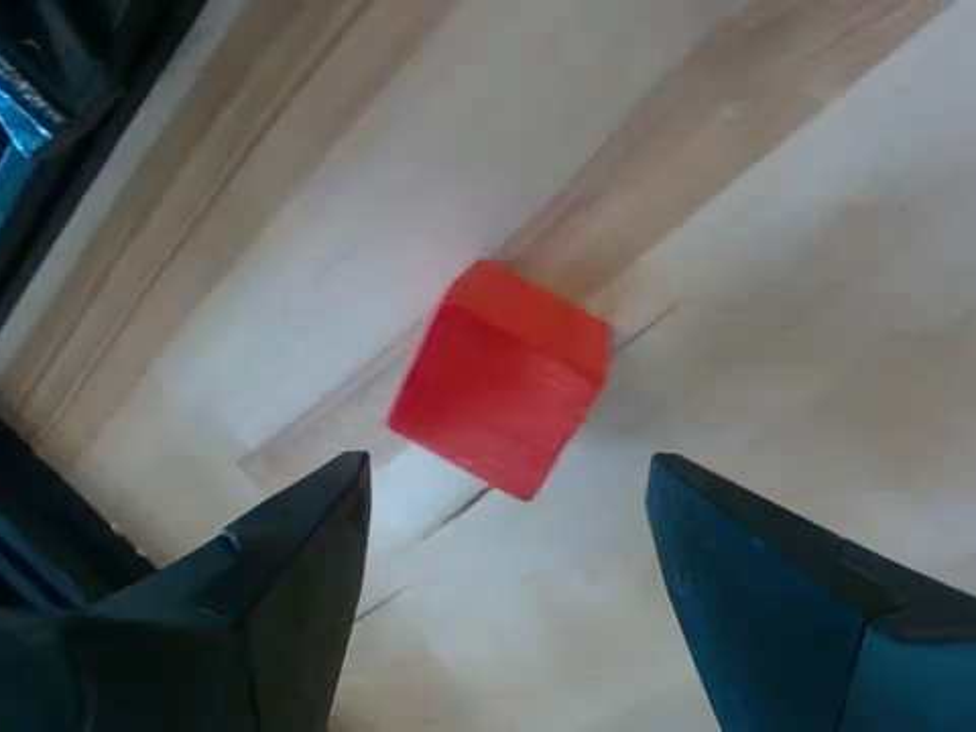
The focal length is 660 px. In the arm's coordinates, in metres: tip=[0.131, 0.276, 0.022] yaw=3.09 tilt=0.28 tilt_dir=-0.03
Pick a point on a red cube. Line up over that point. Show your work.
Red cube: pixel (503, 385)
Where the gripper would land: (528, 469)
Offset right in the picture ≈ -0.005 m
Offset up in the picture ≈ 0.016 m
Picture right, in the arm's axes = (cos(yaw), sin(yaw)) = (cos(3.09), sin(3.09)) = (-0.999, 0.052)
Picture up, in the arm's axes = (-sin(yaw), cos(yaw)) = (-0.052, -0.999)
Move = offset right × picture right + offset up × picture up = -0.005 × (-0.999, 0.052) + 0.016 × (-0.052, -0.999) = (0.004, -0.016) m
Goal = tip + move = (0.131, 0.276) + (0.004, -0.016) = (0.135, 0.260) m
Distance to move = √(0.004² + (-0.016)²) = 0.016 m
Lined up before moving (within 0.02 m)? 0.016 < 0.02, so yes
